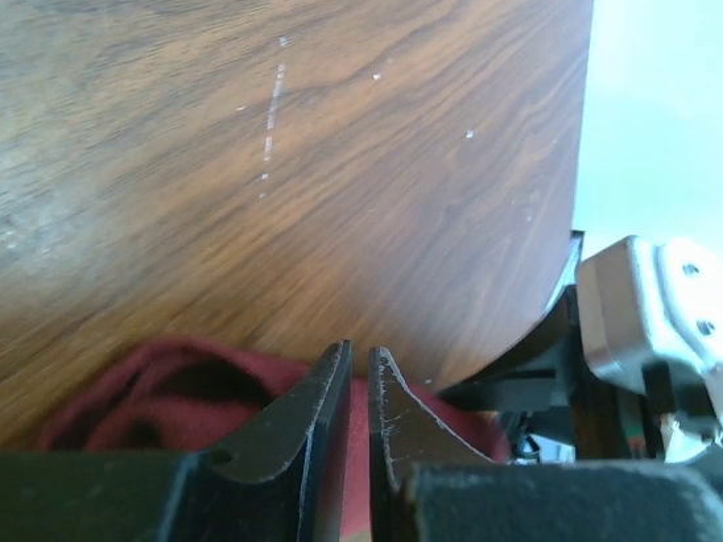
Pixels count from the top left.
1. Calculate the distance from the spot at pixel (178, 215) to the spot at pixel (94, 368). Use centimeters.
3.9 centimeters
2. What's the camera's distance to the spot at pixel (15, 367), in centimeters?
9.9 centimeters
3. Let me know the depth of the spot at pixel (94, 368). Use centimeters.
11.3 centimeters
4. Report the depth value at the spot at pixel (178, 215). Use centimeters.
12.5 centimeters
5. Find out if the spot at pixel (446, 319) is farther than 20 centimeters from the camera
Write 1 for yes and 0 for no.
1
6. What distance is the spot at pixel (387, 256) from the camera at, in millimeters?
221 millimeters
